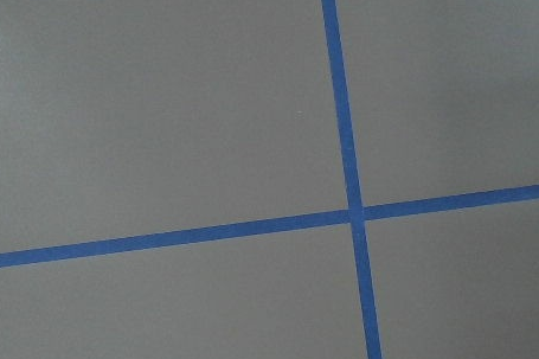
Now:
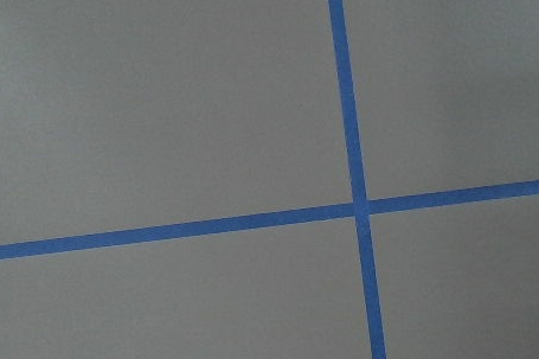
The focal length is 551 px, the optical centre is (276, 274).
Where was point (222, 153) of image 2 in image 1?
[218, 161]
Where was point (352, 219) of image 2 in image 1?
[348, 226]
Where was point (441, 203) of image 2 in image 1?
[435, 209]
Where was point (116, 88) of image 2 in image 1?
[113, 97]
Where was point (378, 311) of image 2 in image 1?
[374, 316]
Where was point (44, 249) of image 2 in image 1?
[42, 257]
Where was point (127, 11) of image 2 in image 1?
[123, 21]
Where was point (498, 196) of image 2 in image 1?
[492, 201]
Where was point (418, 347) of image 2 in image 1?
[414, 352]
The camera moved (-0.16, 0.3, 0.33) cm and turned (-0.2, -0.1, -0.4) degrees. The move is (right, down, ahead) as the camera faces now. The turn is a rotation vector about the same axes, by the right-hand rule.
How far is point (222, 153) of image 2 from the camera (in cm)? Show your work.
In image 1: (218, 161)
Lens distortion: small
With the camera's turn undone = (218, 161) rotated by (0.2, 0.1, 0.4) degrees = (220, 159)
Parallax in y = 159 − 153 = 6 px, too small to triangulate
Depth by eye ≈ 39.2 cm
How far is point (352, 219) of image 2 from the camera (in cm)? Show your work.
In image 1: (348, 226)
Lens distortion: small
With the camera's turn undone = (348, 226) rotated by (0.2, 0.1, 0.4) degrees = (349, 225)
Parallax in y = 225 − 219 = 6 px, too small to triangulate
Depth by eye ≈ 39.1 cm
